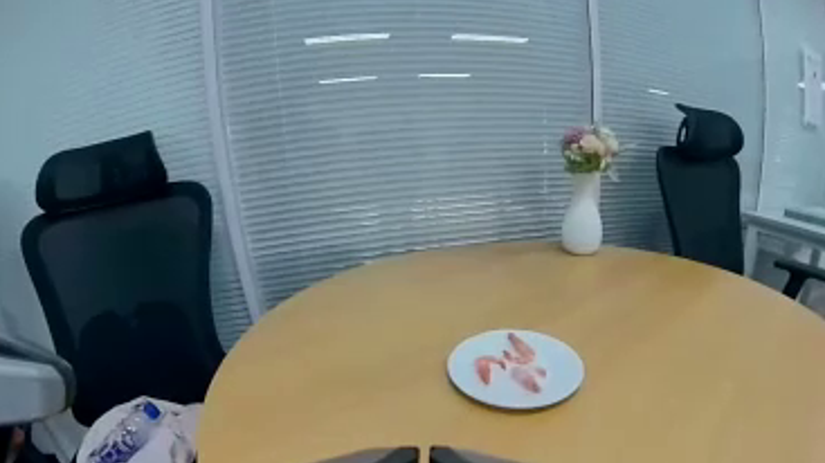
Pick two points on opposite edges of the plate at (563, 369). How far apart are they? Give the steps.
True size ≈ 15.2 cm
Opposite edges: (448, 369), (583, 369)
Size in pixels = 583 − 448 = 135 px
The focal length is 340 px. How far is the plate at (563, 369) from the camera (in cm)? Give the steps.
Depth = focal length × true size ÷ size in pixels = 340 × 15.2 ÷ 135 = 38.3 cm
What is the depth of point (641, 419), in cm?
27.9
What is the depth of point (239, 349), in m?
0.466
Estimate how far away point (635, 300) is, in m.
0.524
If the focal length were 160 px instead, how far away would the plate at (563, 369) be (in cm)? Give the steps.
Depth = focal length × true size ÷ size in pixels = 160 × 15.2 ÷ 135 = 18.0 cm
